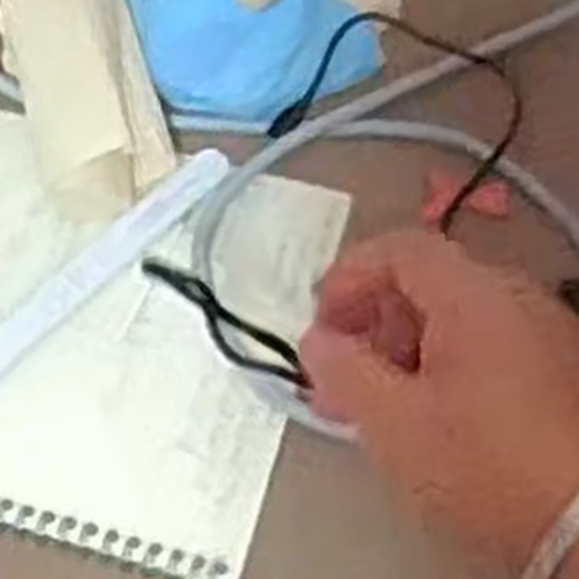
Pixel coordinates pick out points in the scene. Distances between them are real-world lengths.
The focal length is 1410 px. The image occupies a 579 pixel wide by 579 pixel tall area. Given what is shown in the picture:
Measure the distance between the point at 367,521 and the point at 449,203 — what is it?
144 millimetres

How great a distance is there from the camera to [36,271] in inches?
22.83

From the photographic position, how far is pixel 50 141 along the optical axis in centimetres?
57.5

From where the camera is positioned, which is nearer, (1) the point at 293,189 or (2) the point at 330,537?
(2) the point at 330,537

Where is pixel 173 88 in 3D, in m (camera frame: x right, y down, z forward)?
(-0.050, -0.088, 0.609)

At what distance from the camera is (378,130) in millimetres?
607

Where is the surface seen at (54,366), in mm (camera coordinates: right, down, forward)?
(-92, 30, 556)

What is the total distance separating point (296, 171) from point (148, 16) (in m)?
0.09

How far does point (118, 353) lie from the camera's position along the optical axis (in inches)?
21.95

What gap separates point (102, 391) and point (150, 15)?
168 millimetres

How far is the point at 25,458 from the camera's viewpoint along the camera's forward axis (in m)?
0.54

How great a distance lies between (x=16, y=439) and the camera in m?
0.54

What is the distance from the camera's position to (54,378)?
0.55 meters

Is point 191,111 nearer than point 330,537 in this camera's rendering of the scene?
No

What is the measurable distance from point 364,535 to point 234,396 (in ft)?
0.24

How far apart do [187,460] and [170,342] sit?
4.7cm

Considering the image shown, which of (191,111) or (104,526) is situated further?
(191,111)

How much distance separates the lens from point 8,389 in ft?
1.81

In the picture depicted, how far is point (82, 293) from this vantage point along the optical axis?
0.57 metres

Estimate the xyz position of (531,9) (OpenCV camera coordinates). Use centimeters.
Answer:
(11.3, -13.1, 65.4)

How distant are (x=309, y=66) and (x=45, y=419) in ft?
0.62
